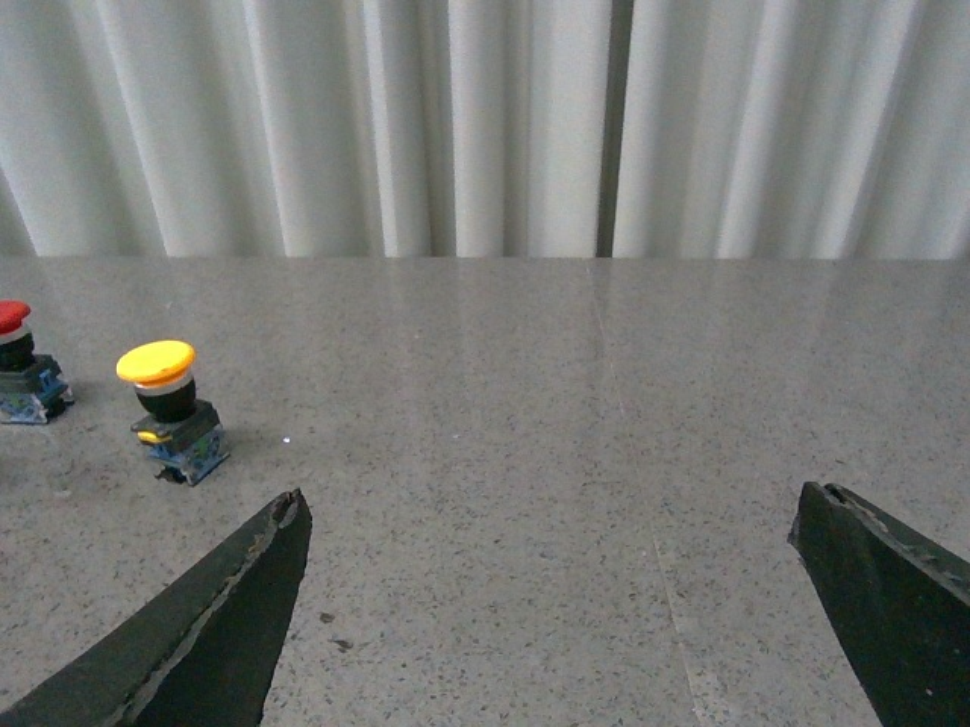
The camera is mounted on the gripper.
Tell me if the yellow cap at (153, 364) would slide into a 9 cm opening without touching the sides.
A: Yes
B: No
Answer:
A: Yes
